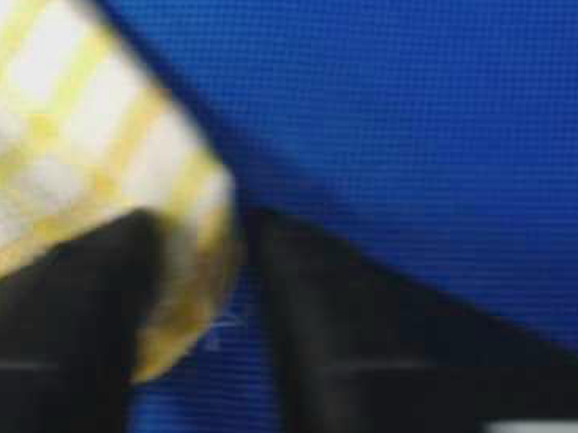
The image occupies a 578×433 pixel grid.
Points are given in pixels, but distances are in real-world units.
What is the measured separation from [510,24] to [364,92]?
2.7cm

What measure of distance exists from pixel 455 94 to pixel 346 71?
18mm

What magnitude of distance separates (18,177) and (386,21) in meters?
0.068

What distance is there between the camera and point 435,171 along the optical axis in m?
0.170

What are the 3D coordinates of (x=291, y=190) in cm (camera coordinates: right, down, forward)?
(0.0, -0.4, 17.0)

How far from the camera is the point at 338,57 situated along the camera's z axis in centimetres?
17.4

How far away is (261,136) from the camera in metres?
0.172

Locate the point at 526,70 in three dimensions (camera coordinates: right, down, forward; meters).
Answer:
(0.039, -0.024, 0.173)

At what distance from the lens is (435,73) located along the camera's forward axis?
173 mm

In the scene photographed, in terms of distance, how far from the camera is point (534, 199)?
16.9 cm

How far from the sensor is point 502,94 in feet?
0.565

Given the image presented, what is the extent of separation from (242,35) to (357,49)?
0.020 metres

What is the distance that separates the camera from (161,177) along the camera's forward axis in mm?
173

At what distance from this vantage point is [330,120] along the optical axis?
17.2 centimetres

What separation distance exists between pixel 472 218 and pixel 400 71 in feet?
0.090

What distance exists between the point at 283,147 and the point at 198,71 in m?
0.020

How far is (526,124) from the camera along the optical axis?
17.1cm

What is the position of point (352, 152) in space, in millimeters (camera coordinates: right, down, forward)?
(11, -11, 171)
